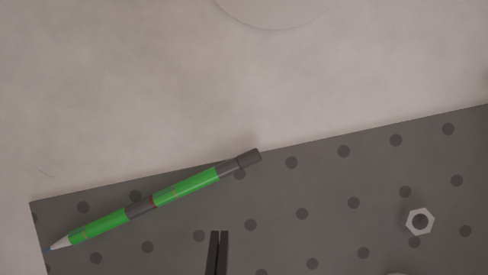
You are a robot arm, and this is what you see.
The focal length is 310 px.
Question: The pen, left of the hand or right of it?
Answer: left

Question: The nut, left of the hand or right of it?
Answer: right

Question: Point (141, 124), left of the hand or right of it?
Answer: left

